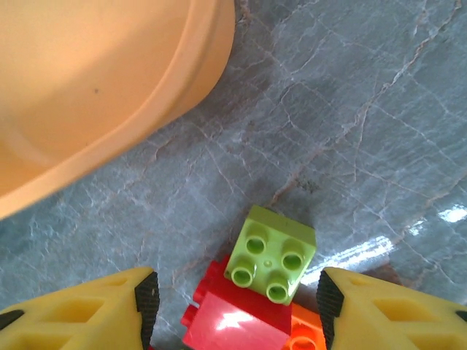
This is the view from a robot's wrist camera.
(1) What is the forward (approach-axis) distance from the jaw tips to the square lime brick?
Solution: Something like 2.5 centimeters.
(2) How far must the arm move sideways so the gripper is aligned with the orange tub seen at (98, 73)?
Solution: Roughly 6.7 centimeters to the left for the orange tub.
(3) Up or down, and how much, to bring the fingers in line with the orange tub in the wrist camera picture?
Solution: A correction of 5.6 centimeters up.
(4) Teleop check — nudging the hand 6 centimeters forward, would it still be short of the orange tub?
Solution: Yes.
(5) how much left or right till im lined up with the square lime brick
Solution: It comes to 1.6 centimeters to the right.
